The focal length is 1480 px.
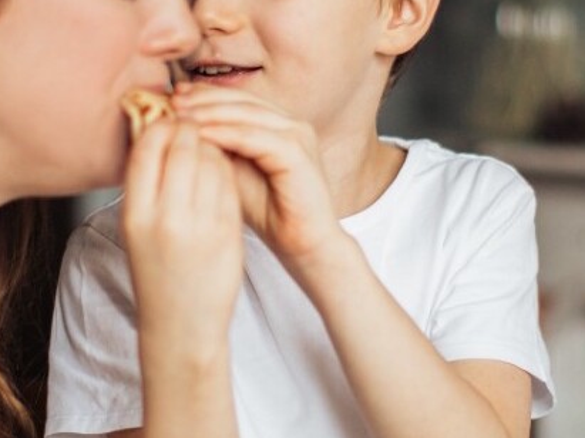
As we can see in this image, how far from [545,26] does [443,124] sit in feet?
1.40

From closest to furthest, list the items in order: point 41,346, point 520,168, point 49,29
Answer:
point 49,29 < point 41,346 < point 520,168

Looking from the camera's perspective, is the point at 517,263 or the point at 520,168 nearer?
the point at 517,263

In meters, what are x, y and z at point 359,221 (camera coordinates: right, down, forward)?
(0.06, 0.00, 1.38)

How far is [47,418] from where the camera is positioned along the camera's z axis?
1.34 meters

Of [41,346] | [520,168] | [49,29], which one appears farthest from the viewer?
[520,168]

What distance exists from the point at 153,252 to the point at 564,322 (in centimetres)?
198

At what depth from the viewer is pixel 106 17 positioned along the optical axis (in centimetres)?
108

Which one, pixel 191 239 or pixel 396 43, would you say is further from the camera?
pixel 396 43

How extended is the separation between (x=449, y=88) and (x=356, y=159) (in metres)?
1.86

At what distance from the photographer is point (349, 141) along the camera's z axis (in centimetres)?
140

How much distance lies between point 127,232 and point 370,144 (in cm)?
42

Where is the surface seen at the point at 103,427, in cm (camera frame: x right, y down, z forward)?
(-16, 18, 129)

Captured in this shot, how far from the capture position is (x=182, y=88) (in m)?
1.15

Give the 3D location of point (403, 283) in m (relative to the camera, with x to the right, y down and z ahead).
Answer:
(0.10, 0.06, 1.36)

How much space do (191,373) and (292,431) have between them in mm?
274

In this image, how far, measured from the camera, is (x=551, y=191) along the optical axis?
9.41 feet

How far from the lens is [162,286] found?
3.48 ft

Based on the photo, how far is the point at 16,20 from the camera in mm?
1051

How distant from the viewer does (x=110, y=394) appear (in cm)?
130

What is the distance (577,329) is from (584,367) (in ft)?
0.36

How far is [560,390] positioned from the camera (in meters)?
3.00

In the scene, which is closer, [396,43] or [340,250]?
[340,250]
